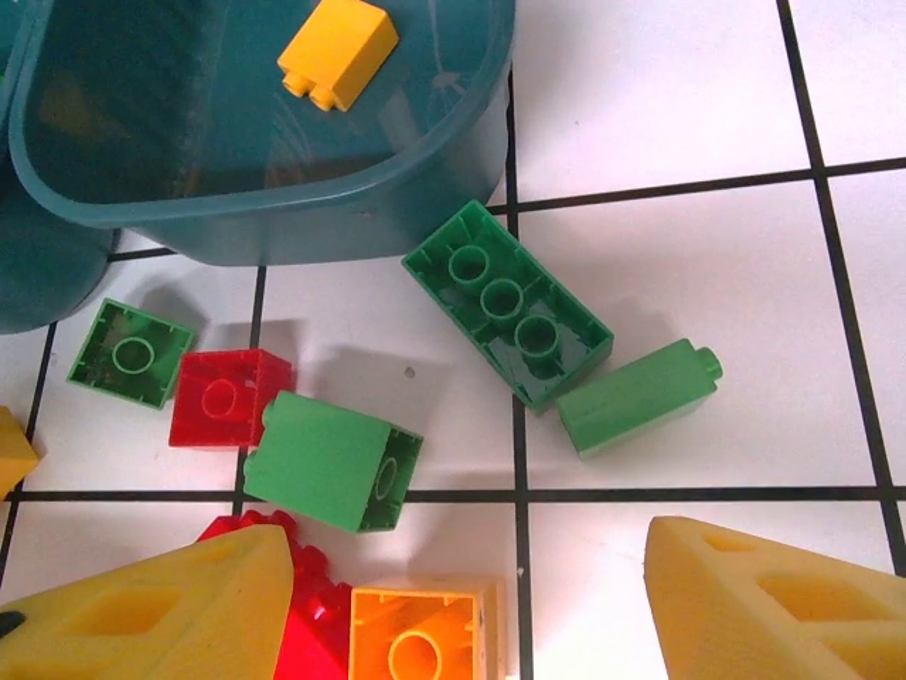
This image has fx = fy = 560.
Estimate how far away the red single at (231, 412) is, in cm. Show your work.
True size ~ 3.2 cm
Edge pixels: (229, 449), (235, 350)
Size in the image = sqrt((235 - 229)**2 + (449 - 350)**2) = 99 px
Depth = focal length * true size / size in the image = 560 * 3.2 / 99 = 18.1 cm
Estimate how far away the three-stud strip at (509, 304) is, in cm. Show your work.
True size ~ 3.2 cm
Edge pixels: (470, 339), (548, 271)
Size in the image = sqrt((548 - 470)**2 + (339 - 271)**2) = 103 px
Depth = focal length * true size / size in the image = 560 * 3.2 / 103 = 17.4 cm
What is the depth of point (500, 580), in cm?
16.7
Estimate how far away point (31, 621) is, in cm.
6.3
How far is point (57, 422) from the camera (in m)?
0.224
